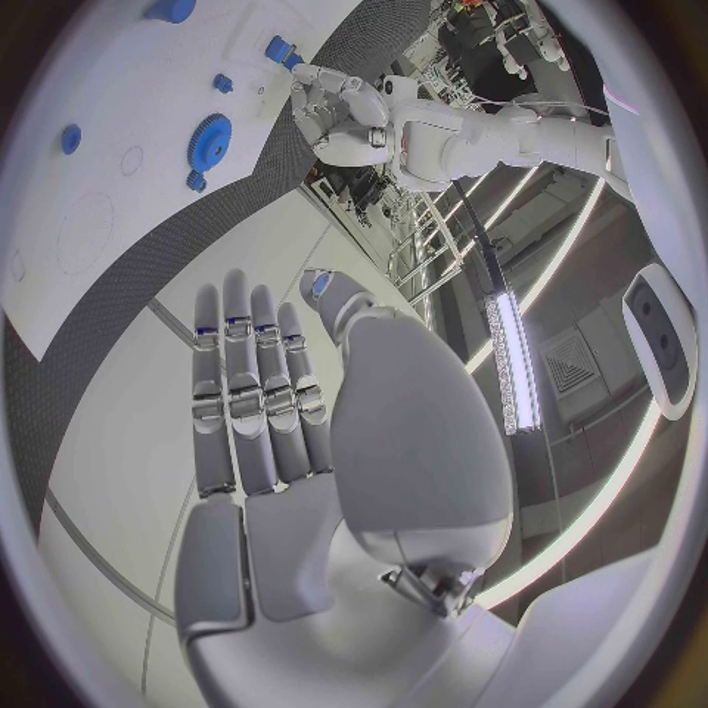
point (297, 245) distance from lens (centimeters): 125.1
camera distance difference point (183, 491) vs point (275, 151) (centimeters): 55.5
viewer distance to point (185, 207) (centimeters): 20.1
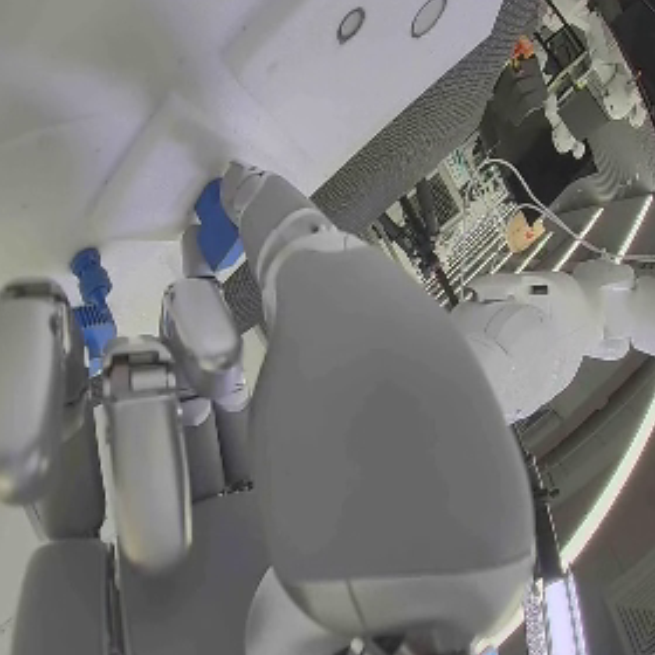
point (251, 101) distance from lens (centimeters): 10.2
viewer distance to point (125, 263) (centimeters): 13.0
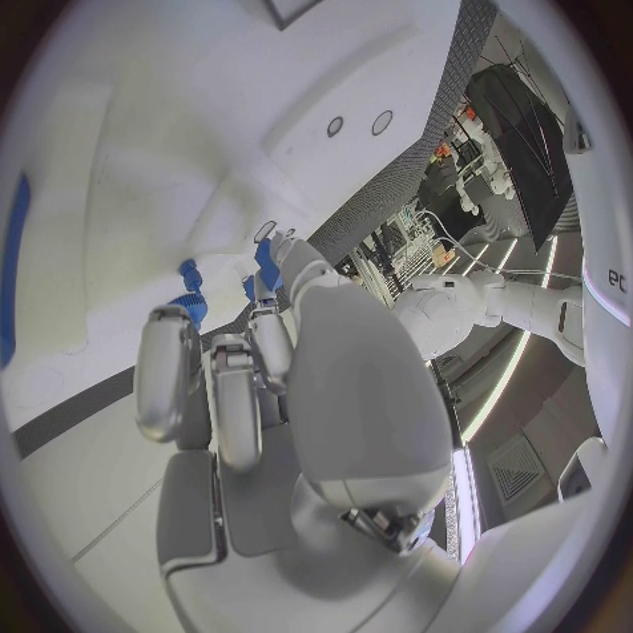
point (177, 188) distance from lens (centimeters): 6.3
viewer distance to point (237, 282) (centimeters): 20.0
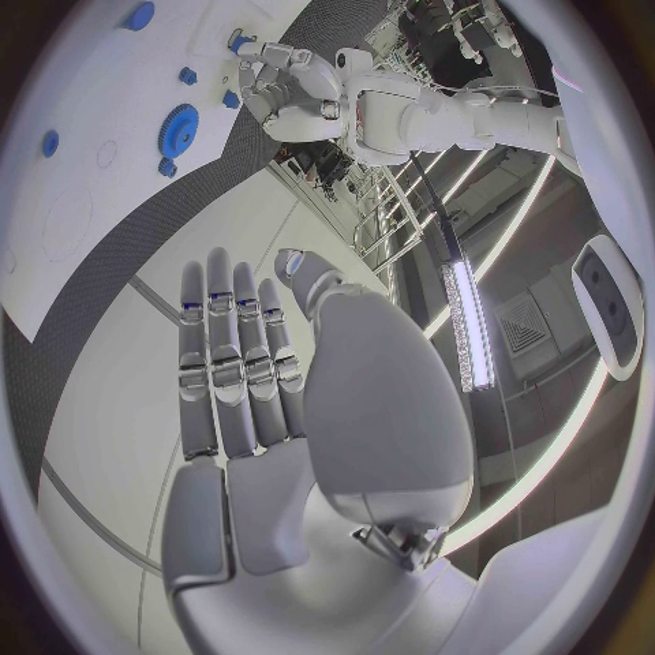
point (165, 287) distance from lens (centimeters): 86.3
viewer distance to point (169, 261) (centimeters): 86.9
